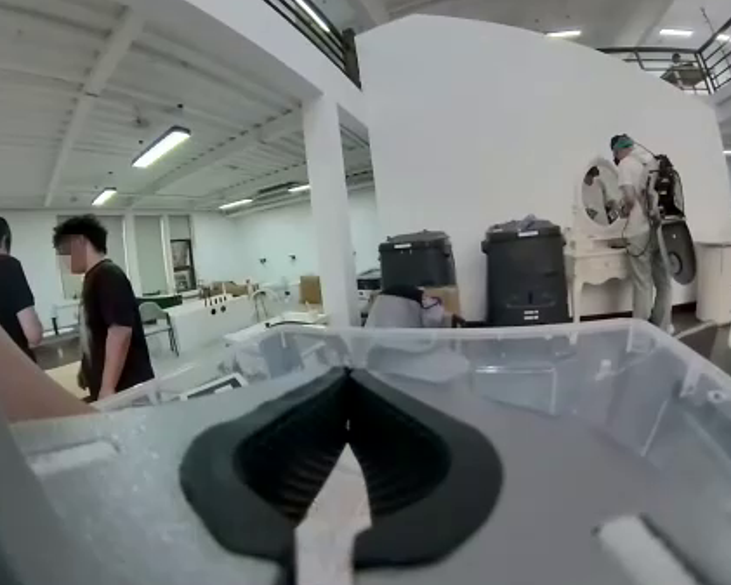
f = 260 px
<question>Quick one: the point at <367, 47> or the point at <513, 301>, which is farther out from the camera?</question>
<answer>I'd go with the point at <367, 47>.</answer>
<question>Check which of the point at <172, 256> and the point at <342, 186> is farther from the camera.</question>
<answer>That would be the point at <172, 256>.</answer>
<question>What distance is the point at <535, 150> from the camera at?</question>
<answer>Approximately 2.01 m.</answer>
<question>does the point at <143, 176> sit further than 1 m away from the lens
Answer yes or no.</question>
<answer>yes</answer>
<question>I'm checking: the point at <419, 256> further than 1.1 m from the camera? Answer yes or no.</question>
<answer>yes</answer>
